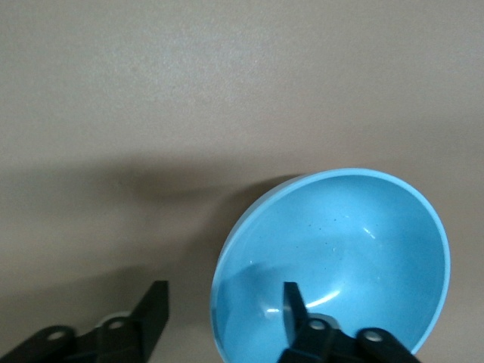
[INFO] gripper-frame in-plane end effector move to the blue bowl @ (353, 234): Right 82mm; up 27mm
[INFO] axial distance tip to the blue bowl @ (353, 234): 30mm
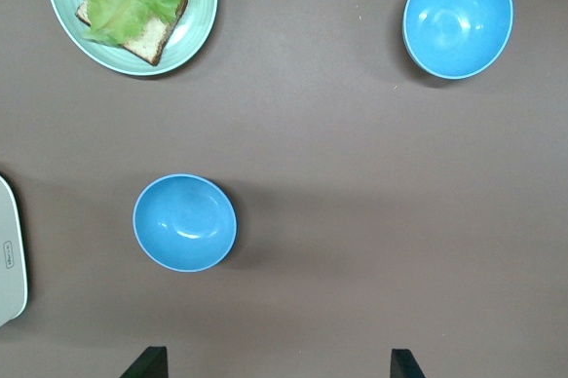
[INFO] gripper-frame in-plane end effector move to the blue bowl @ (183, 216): Left 164mm; up 25mm
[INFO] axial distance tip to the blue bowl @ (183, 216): 378mm
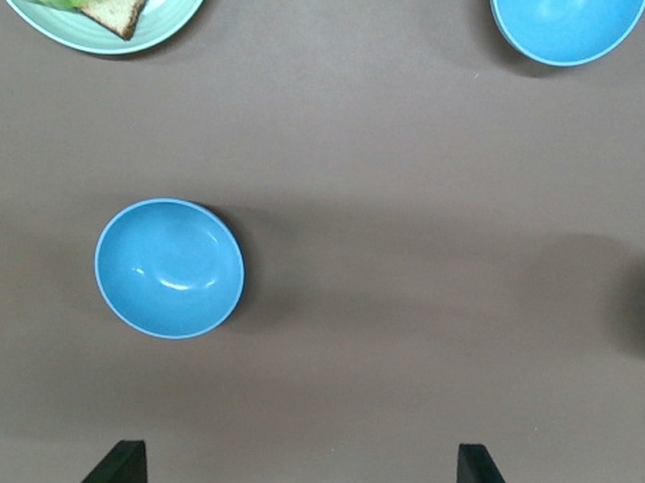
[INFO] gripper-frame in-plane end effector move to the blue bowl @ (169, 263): Left 159mm; up 22mm
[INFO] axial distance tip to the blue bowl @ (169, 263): 363mm
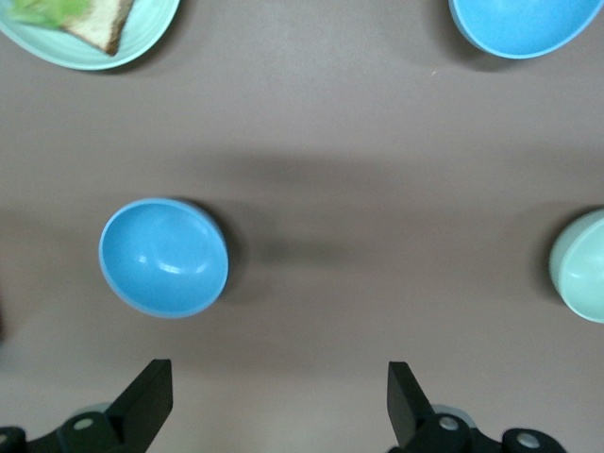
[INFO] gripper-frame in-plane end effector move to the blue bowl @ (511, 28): Right 206mm; up 237mm
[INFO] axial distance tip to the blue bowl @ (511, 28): 202mm
